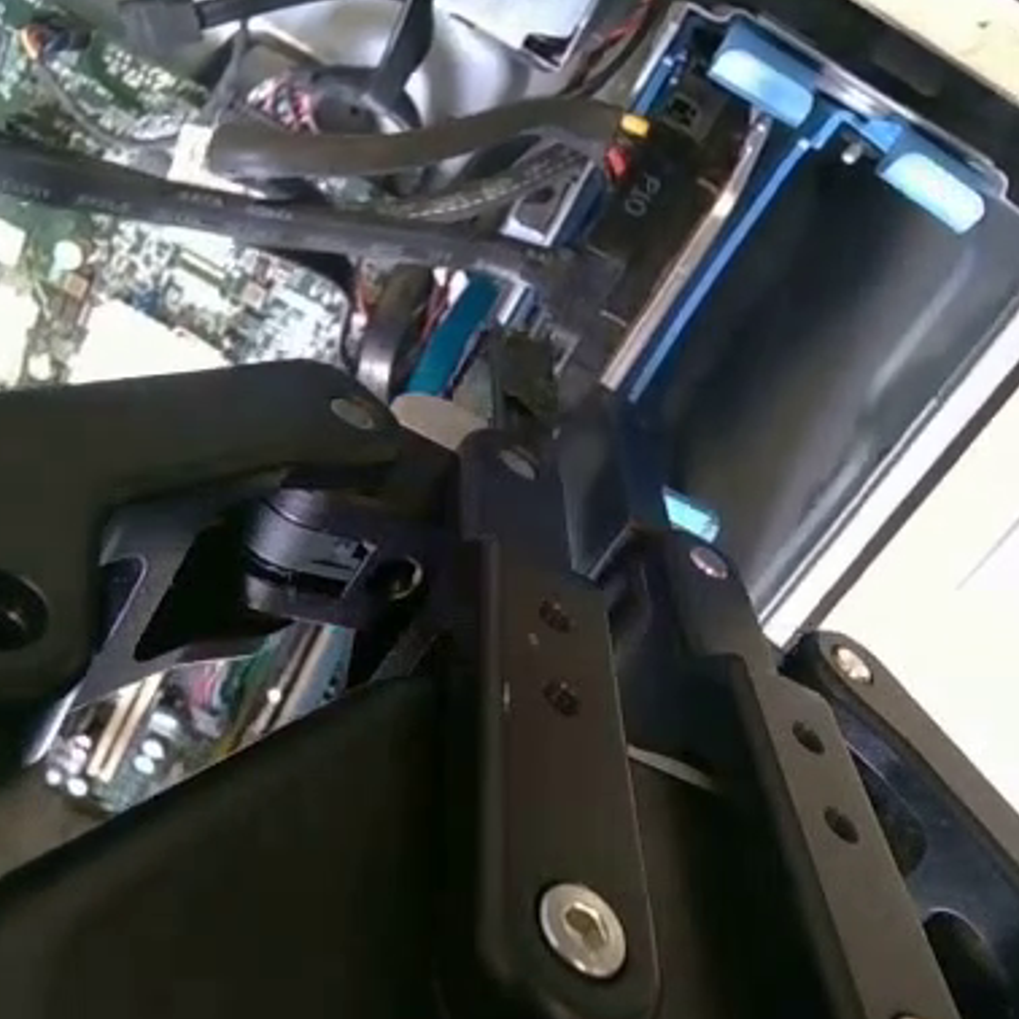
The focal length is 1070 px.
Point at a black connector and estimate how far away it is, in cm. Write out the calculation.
Pixel: (160, 22)
Endpoints: (122, 25), (200, 25)
Span in the image = 200 - 122 = 78 px
True span ≈ 1.9 cm
Distance from the camera = focal length * true span / span in the image = 1070 * 1.9 / 78 = 26.1 cm
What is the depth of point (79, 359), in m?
0.334
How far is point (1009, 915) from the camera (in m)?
0.090
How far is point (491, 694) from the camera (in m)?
0.080
